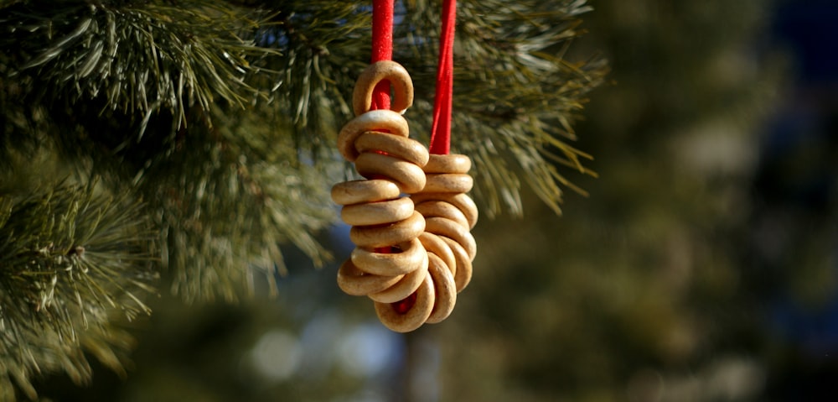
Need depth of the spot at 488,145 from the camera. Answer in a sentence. The camera is separated from the spot at 488,145 by 93.5 cm.
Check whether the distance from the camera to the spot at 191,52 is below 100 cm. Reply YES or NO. YES
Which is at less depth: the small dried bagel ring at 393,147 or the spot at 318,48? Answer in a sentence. Checking the small dried bagel ring at 393,147 against the spot at 318,48, the one with less depth is the small dried bagel ring at 393,147.
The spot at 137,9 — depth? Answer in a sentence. Seen from the camera, the spot at 137,9 lies at a depth of 74.6 cm.
